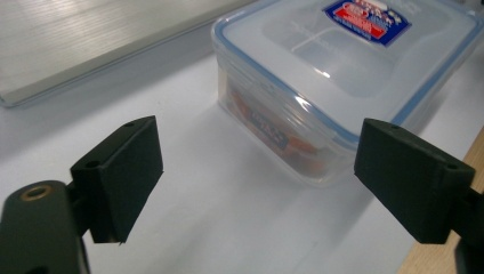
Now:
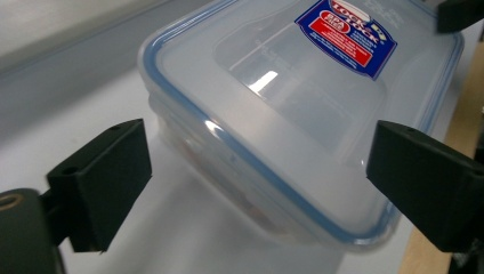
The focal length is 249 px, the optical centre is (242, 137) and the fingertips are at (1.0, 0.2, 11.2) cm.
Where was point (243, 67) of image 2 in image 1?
[281, 37]
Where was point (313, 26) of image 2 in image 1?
[337, 13]
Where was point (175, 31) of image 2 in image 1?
[236, 16]
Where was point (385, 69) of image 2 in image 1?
[397, 40]
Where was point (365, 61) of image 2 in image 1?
[379, 35]
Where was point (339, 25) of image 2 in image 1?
[359, 12]
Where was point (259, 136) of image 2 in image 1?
[290, 77]
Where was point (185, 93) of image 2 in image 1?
[240, 49]
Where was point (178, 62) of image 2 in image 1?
[238, 34]
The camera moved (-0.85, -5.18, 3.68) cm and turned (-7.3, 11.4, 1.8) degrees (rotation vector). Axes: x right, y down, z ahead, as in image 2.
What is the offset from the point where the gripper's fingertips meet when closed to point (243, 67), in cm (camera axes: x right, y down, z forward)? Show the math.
Same point in image 1: (281, 37)
Lens distortion: small
With the camera's turn undone = (281, 37) rotated by (7.3, -11.4, -1.8) degrees = (228, -1)
Shift in y = -1 - 67 = -68 px
Pixels from centre = -1 - 137 = -138 px
Depth = (focal length × move down - pixels from centre × move ahead) / shift = (249 × (-5.18) - (-138) × 3.68) / (-68) = (-1289.82 - (-507.84)) / (-68) = -781.98 / (-68) = 11.5 cm
Right of the camera = (x - centre x) × depth / focal length = (243 - 242) × 11.5 / 249 = 0.0 cm
Down from the camera = (y - centre y) × depth / focal length = (67 - 137) × 11.5 / 249 = -3.2 cm
Offset = (right, down, depth) - fingertips = (0.0, -3.2, 11.5) - (1.0, 0.2, 11.2) = (-1.0, -3.4, 0.3) cm
Between the fingers? no
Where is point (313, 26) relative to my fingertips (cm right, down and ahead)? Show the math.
Same point in image 1: (337, 13)
Lens distortion: small
With the camera's turn undone = (337, 13) rotated by (7.3, -11.4, -1.8) degrees = (284, -24)
Shift in y = -24 - 26 = -50 px
Pixels from centre = -24 - 137 = -161 px
Depth = (focal length × move down - pixels from centre × move ahead) / shift = (249 × (-5.18) - (-161) × 3.68) / (-50) = (-1289.82 - (-592.48)) / (-50) = -697.34 / (-50) = 13.9 cm
Right of the camera = (x - centre x) × depth / focal length = (313 - 242) × 13.9 / 249 = 4.0 cm
Down from the camera = (y - centre y) × depth / focal length = (26 - 137) × 13.9 / 249 = -6.2 cm
Offset = (right, down, depth) - fingertips = (4.0, -6.2, 13.9) - (1.0, 0.2, 11.2) = (3.0, -6.4, 2.7) cm
Between the fingers? no
